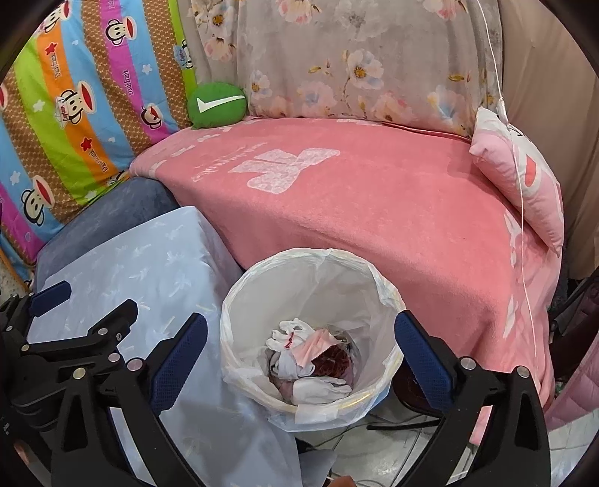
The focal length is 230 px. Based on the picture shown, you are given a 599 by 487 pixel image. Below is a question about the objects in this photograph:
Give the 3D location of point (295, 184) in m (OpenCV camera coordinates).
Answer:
(-0.012, -0.146, 0.487)

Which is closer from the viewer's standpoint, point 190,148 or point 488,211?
point 488,211

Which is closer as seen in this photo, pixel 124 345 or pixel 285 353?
pixel 124 345

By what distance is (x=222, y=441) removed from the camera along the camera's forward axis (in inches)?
7.20

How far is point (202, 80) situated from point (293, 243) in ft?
4.203

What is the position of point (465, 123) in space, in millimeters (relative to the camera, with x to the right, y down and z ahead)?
(599, -469, 587)

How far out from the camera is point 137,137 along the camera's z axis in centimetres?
85.8

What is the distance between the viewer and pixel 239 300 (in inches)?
12.87

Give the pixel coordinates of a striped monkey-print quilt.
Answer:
[75,105]

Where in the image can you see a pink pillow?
(524,180)

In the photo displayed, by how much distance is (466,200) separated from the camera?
38.9 centimetres

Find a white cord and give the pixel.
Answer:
(522, 218)

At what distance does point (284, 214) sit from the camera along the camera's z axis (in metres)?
0.430

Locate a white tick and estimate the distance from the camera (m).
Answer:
[204, 105], 1.026 m

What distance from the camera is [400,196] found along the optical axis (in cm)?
42.1

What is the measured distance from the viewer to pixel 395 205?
40.1 centimetres

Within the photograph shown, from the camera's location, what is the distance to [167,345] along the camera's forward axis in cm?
8.3

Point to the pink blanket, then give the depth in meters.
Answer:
(356,210), 0.403 meters

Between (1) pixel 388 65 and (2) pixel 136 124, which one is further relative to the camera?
(2) pixel 136 124

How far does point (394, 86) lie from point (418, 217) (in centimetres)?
63.5

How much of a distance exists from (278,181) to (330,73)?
0.653 meters

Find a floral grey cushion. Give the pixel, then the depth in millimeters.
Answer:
(356, 60), 643 millimeters

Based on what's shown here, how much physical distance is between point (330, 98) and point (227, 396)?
106.6cm
